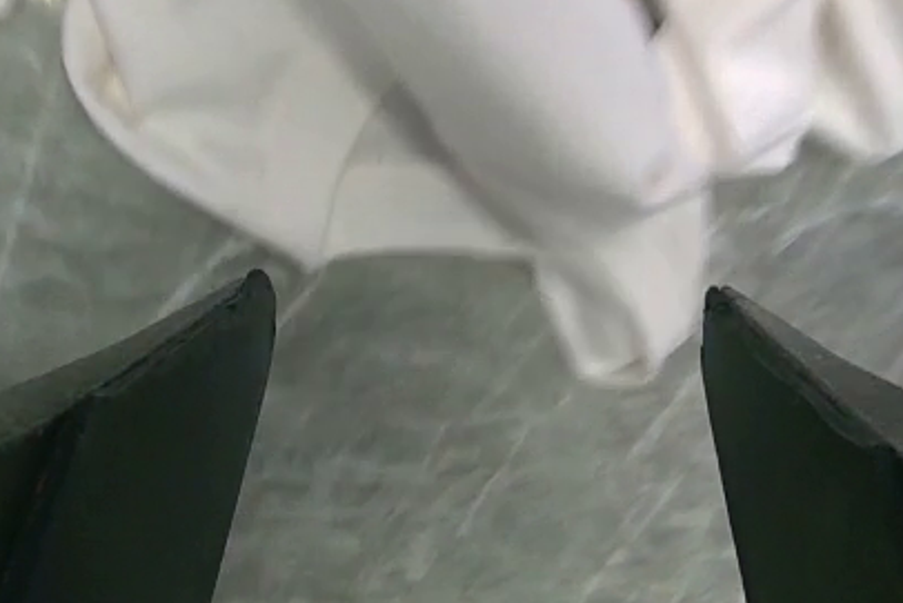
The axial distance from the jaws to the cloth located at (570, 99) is 9.3 centimeters.
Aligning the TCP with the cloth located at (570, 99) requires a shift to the right.
